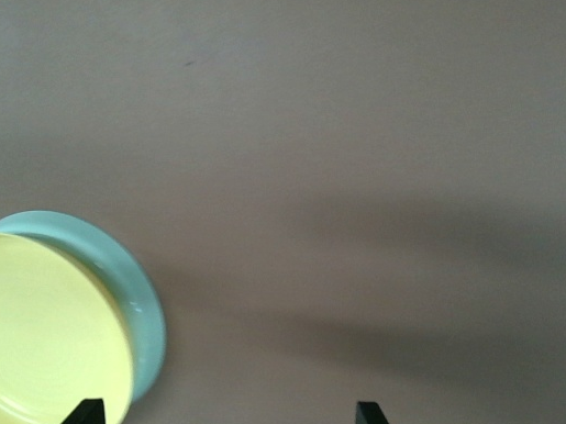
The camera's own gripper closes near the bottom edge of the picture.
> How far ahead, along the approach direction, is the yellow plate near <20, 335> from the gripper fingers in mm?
170
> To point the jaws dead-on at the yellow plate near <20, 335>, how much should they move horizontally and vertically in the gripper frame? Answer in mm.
left: 180 / down: 22
